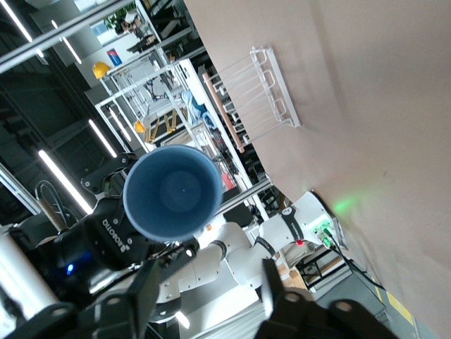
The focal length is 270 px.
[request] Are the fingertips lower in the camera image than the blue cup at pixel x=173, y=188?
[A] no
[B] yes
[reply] B
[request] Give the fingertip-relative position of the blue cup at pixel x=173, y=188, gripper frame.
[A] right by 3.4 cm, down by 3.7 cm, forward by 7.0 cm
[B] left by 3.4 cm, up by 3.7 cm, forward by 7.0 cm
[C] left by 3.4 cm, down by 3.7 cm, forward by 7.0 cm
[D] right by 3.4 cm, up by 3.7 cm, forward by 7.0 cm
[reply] B
